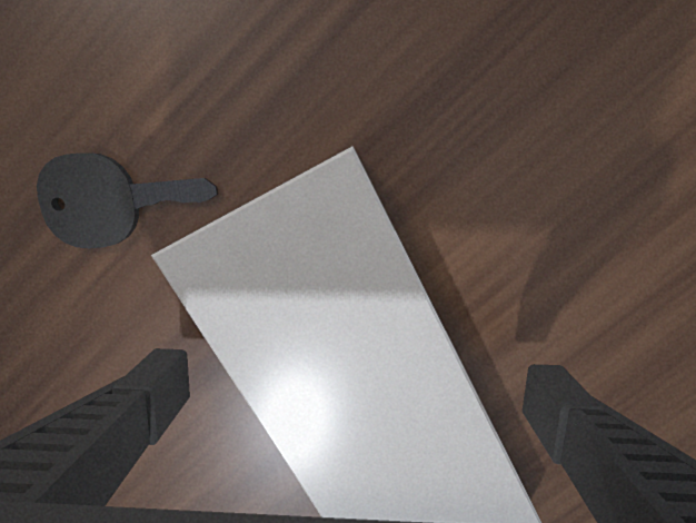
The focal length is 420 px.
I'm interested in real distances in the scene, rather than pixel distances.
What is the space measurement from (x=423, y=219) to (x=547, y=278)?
0.044 meters

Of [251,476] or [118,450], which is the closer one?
[118,450]

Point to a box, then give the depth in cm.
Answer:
[345, 355], 11.6 cm

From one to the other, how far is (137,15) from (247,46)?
0.099ft

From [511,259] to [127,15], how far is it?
0.424ft

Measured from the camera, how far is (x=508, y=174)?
0.123m

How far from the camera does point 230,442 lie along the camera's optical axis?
0.146 metres

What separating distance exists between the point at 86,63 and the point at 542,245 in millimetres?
141

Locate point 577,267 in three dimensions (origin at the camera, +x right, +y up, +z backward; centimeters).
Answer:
(7.1, -0.2, -13.0)

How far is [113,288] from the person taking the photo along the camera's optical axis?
133 mm

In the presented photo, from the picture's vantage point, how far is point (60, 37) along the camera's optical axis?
4.54 inches

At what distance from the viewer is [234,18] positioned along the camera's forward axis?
0.114 metres

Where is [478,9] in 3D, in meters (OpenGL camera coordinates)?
(0.035, 0.068, -0.113)

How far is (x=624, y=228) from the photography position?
0.127 metres

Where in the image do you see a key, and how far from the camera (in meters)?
(103, 198), 0.123 meters

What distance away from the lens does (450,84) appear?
0.384 ft

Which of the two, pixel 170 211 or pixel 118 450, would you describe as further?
pixel 170 211

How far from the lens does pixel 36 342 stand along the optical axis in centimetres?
13.7

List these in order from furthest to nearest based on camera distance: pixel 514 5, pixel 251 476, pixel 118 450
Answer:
pixel 251 476, pixel 514 5, pixel 118 450
